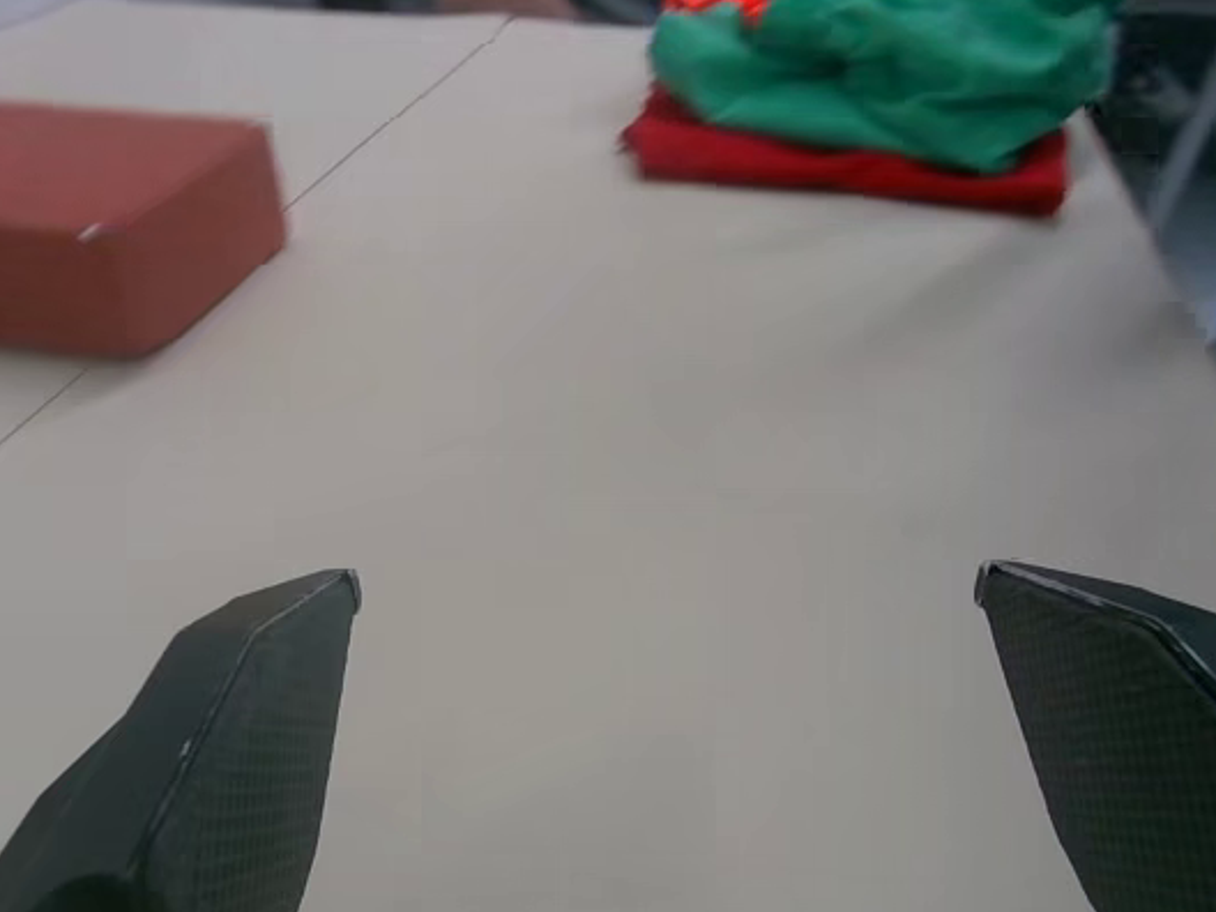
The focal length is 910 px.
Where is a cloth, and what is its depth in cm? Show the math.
Pixel: (950, 67)
Endpoints: (655, 71), (1108, 71)
Size in the image = 1108 - 655 = 453 px
Physical size: about 22.1 cm
Depth = focal length * physical size / size in the image = 910 * 22.1 / 453 = 44.4 cm
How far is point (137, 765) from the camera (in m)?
0.061
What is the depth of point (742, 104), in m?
0.456
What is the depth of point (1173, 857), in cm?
6.9
